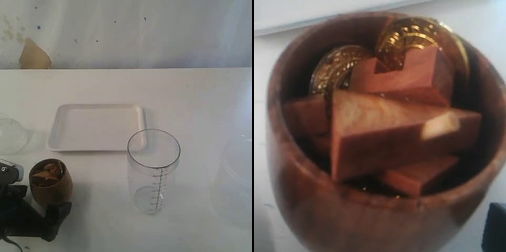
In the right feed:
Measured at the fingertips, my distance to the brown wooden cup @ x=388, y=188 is 0.049 meters.
